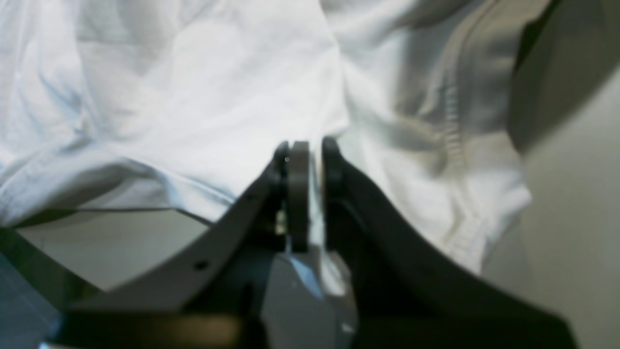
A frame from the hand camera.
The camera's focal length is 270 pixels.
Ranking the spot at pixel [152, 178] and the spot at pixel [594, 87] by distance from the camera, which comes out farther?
The spot at pixel [152, 178]
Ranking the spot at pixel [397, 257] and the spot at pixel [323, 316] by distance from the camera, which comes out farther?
The spot at pixel [323, 316]
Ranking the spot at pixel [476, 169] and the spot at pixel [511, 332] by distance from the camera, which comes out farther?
The spot at pixel [476, 169]
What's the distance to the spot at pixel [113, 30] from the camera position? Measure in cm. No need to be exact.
19 centimeters
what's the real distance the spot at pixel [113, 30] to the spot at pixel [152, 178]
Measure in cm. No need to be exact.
11 centimeters
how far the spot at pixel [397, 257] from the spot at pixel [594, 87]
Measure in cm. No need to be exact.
16 centimeters
